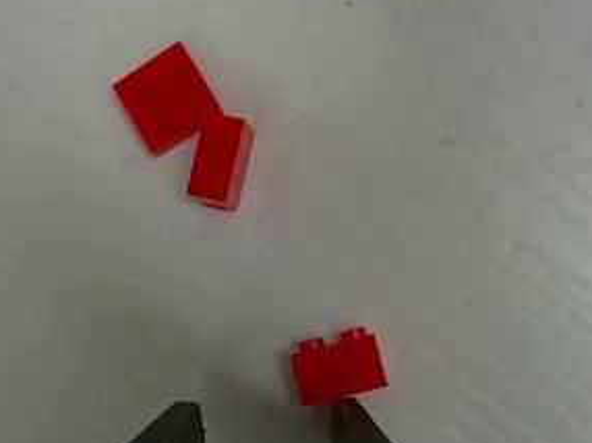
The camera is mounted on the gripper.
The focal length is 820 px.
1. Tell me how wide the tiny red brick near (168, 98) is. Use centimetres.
Best guess: 1.5 cm.
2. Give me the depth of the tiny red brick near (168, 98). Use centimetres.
Around 15.4 cm.
